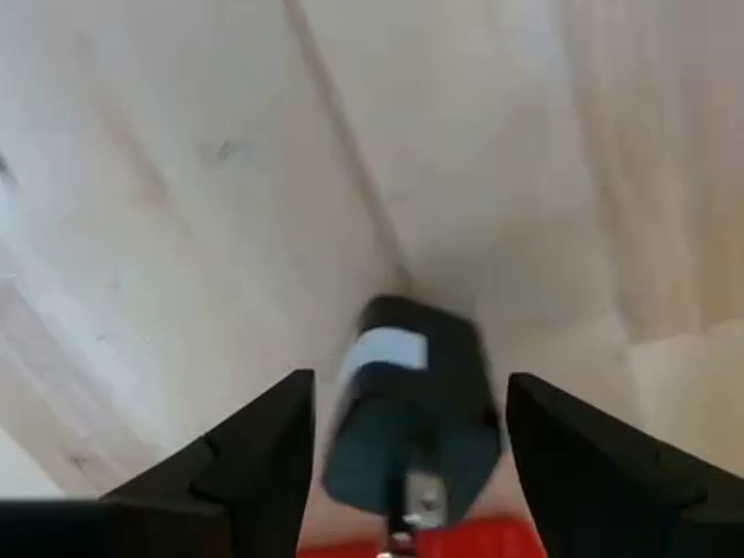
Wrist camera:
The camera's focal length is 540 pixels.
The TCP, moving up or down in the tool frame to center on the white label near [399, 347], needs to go 0.009 metres up.
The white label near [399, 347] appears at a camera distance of 0.109 metres.
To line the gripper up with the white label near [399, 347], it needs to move 0.003 metres to the left.
